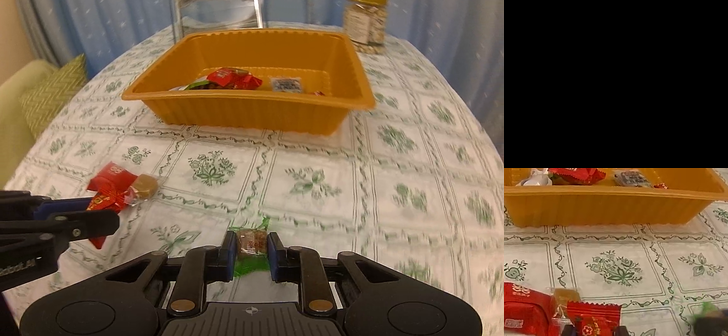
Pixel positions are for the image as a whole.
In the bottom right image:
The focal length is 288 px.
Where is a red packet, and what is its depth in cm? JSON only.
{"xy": [511, 313], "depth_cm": 19.1}
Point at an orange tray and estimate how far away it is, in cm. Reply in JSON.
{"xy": [604, 206], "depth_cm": 27.8}
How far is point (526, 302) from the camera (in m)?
0.195
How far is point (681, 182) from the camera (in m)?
0.370
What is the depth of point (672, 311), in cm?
24.4
